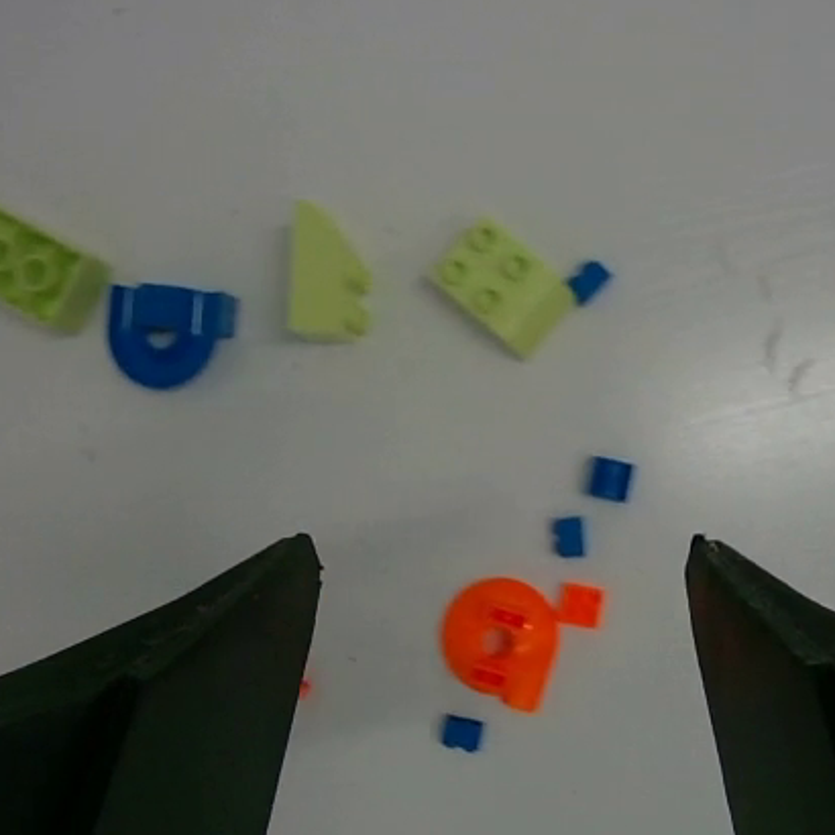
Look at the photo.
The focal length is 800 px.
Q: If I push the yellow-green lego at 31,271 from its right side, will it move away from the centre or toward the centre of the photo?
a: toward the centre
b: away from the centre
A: b
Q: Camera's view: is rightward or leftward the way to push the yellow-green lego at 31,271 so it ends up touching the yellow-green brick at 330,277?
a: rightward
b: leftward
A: a
